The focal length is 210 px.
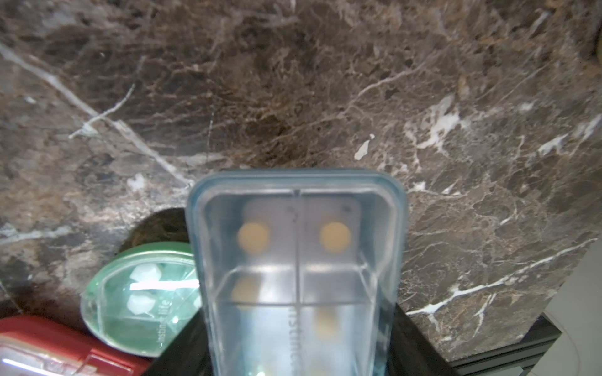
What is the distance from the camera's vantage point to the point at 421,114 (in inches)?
4.48

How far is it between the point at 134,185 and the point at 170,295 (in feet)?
0.183

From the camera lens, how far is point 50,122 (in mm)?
84

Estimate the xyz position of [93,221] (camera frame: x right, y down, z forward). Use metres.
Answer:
(-0.101, 0.016, 0.103)

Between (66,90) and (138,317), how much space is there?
0.103 meters

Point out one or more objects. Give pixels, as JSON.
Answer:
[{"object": "closed blue pillbox", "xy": [296, 260]}]

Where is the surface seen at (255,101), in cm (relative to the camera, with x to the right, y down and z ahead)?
(-2.0, -3.6, 9.5)

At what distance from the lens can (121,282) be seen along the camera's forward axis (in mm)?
101

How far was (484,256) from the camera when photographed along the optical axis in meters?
0.178

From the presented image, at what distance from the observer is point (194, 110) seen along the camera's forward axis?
9.2 cm

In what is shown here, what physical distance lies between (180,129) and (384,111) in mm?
99

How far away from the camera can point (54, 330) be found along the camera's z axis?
0.115 meters

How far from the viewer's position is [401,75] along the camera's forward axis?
0.338ft

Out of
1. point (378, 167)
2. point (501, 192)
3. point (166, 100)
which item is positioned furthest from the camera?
point (501, 192)

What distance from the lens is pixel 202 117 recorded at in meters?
0.094

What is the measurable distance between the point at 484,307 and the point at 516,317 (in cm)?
6.8

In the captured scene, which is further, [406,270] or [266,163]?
[406,270]

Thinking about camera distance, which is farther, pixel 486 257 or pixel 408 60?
pixel 486 257
